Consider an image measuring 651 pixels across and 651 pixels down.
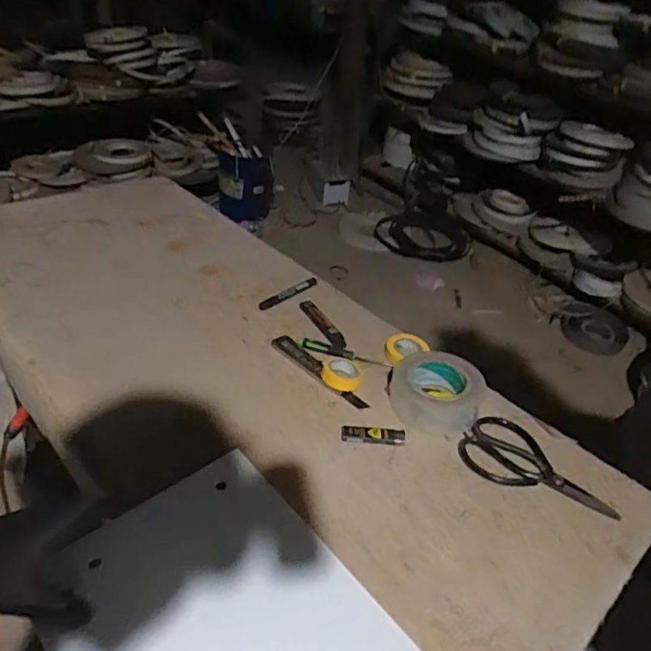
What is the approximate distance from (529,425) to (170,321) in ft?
1.859

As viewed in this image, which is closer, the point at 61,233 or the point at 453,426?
the point at 453,426

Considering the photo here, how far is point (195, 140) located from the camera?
8.728 feet

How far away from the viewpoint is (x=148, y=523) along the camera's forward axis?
57.0 cm

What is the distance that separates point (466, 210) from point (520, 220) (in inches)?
10.45

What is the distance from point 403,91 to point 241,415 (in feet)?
7.311

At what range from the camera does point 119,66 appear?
208.8cm

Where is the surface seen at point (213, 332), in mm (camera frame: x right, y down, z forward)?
(-177, 11, 871)

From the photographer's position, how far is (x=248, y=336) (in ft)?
2.817

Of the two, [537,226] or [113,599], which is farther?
[537,226]

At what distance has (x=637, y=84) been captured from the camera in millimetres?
2040

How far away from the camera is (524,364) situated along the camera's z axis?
2081 millimetres

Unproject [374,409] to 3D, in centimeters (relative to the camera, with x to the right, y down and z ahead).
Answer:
(6.7, 11.4, 74.7)

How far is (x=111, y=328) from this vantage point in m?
0.865

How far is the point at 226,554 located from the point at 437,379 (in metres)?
0.379

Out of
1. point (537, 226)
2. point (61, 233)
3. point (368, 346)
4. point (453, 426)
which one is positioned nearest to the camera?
point (453, 426)

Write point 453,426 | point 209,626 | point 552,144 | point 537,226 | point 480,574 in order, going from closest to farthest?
point 209,626, point 480,574, point 453,426, point 552,144, point 537,226

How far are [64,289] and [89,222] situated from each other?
244mm

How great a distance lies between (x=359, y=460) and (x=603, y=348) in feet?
6.680

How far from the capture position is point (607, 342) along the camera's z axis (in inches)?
92.16

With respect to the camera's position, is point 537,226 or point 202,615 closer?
point 202,615

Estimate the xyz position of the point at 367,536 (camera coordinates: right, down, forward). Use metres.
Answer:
(0.046, 0.229, 0.598)

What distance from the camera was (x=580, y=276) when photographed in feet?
8.110
